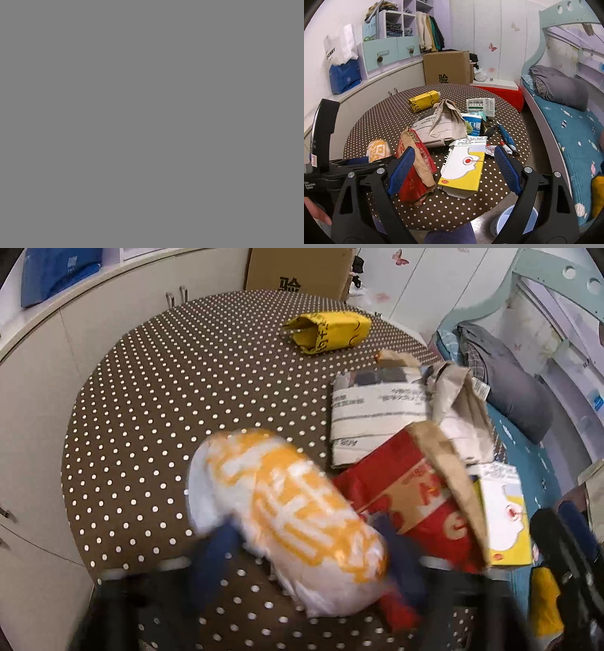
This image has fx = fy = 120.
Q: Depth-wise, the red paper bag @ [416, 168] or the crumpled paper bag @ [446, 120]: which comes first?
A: red paper bag
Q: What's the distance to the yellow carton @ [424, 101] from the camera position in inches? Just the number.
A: 13.6
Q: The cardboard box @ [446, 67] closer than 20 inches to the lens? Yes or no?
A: no
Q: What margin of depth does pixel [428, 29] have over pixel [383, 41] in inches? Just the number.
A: 15.9
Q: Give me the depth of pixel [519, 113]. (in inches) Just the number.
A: 60.5
